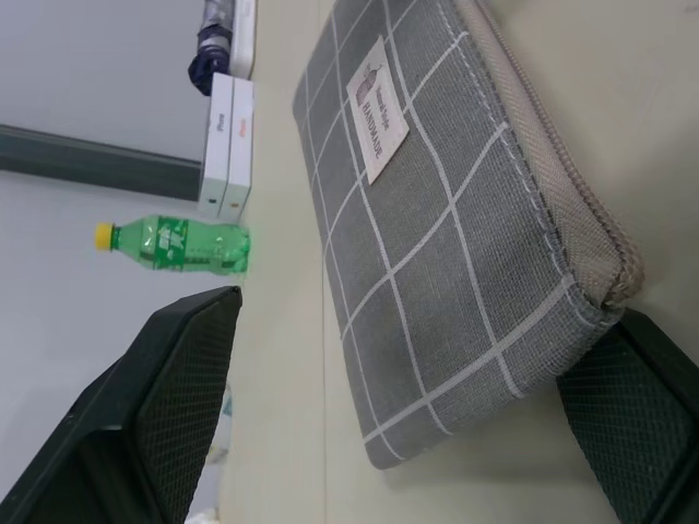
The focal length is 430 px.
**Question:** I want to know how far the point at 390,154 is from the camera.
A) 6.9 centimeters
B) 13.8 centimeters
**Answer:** B

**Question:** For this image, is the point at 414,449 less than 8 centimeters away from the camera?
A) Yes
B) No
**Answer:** B

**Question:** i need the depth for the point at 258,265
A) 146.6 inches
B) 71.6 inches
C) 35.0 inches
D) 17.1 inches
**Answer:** D

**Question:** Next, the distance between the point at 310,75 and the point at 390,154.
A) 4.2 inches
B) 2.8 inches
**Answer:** A

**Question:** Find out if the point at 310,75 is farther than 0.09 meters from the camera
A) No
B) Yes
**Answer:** B

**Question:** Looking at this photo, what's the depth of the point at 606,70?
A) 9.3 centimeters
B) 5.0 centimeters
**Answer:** A

